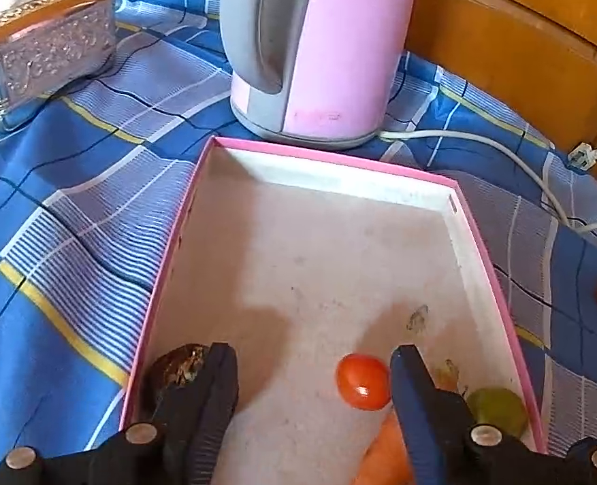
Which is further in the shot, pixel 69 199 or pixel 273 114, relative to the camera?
pixel 273 114

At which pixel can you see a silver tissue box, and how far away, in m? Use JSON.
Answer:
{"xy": [25, 52], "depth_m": 0.280}

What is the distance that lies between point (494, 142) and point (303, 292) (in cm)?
31.9

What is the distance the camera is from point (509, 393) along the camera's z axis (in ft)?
0.591

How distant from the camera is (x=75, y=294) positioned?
205 millimetres

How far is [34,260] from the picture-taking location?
208mm

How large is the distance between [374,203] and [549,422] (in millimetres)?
196

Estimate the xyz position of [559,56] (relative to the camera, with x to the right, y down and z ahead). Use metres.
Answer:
(0.303, -0.220, 0.384)

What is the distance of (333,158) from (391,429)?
0.191m

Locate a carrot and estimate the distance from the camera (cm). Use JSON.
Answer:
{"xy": [374, 483], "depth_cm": 14.8}

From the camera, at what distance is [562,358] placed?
0.244 meters

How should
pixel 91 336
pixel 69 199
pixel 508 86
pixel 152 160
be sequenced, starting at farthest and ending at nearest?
pixel 508 86 > pixel 152 160 > pixel 69 199 > pixel 91 336

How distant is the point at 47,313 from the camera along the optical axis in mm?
189

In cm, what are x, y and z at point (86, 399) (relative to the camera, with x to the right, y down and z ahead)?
(-10.0, 7.3, 16.8)

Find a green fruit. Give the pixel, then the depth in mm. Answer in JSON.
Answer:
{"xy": [499, 410], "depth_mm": 173}

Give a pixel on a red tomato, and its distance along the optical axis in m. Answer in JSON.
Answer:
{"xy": [361, 380], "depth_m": 0.183}

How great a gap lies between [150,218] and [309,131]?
0.470 feet

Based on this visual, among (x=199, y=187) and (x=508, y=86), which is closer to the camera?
(x=199, y=187)

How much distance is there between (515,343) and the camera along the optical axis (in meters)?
0.203

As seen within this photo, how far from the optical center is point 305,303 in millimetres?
233

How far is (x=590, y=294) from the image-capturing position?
0.299 meters
